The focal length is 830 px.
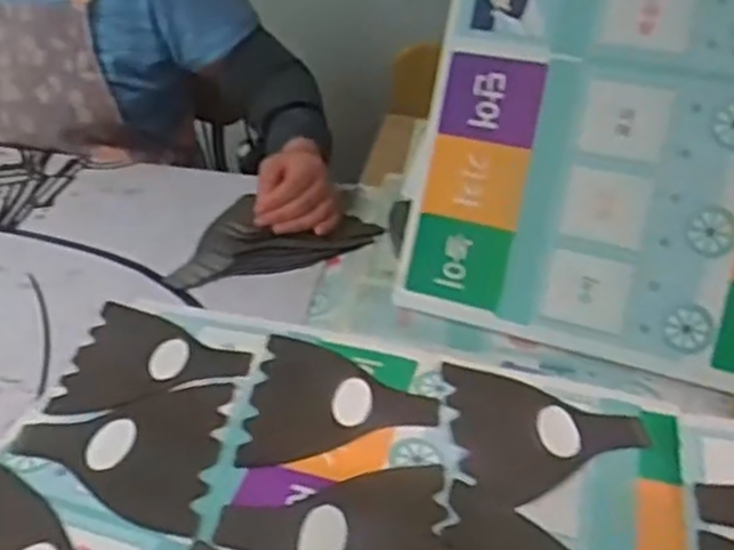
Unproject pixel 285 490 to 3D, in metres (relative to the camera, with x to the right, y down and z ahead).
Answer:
(-0.056, 0.148, 0.579)

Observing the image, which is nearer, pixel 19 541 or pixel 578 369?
pixel 19 541

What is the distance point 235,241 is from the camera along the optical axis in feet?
2.715

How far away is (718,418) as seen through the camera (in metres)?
0.657

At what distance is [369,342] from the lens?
2.361ft

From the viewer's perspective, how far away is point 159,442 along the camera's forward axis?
0.608 meters

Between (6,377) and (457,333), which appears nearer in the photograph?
(6,377)

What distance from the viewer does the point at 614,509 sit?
587 millimetres

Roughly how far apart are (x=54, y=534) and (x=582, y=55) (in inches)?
21.25

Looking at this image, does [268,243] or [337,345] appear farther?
[268,243]

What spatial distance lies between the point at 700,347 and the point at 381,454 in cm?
28.1

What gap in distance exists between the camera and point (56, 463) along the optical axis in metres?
0.582

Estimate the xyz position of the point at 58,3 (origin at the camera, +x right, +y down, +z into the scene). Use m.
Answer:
(-0.384, -0.337, 1.013)

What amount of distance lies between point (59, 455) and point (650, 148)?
0.513 m

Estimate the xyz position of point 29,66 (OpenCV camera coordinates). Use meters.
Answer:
(-0.416, -0.256, 1.004)

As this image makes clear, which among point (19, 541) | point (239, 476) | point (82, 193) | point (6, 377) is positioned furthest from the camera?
point (82, 193)

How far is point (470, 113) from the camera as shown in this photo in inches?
29.21

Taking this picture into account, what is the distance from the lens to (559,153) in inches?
28.75

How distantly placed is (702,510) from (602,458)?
72 millimetres

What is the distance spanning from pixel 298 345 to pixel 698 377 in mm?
327

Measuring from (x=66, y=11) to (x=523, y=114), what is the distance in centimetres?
61.3

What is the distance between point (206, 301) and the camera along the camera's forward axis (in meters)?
0.773

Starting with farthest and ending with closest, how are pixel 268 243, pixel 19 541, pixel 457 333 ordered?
1. pixel 268 243
2. pixel 457 333
3. pixel 19 541
